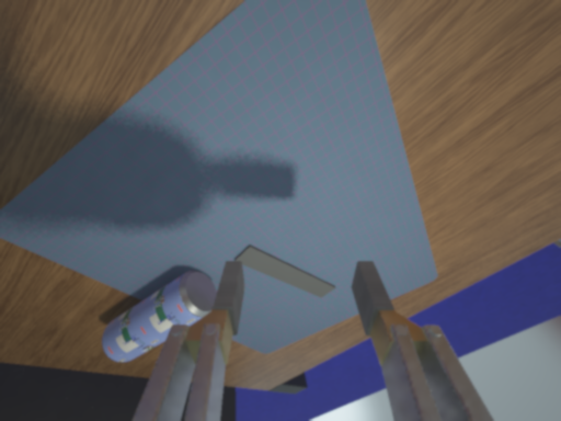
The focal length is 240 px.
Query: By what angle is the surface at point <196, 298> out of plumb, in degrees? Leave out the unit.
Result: 1
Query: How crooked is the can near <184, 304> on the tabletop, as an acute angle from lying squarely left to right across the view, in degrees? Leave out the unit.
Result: 35
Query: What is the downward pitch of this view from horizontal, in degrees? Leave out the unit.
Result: 50
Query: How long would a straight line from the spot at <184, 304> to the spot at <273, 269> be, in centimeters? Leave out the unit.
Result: 10.6
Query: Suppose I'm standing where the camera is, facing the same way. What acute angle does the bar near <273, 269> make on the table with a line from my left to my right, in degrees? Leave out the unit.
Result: 43
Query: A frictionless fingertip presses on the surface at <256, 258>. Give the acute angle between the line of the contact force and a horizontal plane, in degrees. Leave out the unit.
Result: 89
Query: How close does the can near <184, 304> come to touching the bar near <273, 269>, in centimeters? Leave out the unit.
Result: 3.9
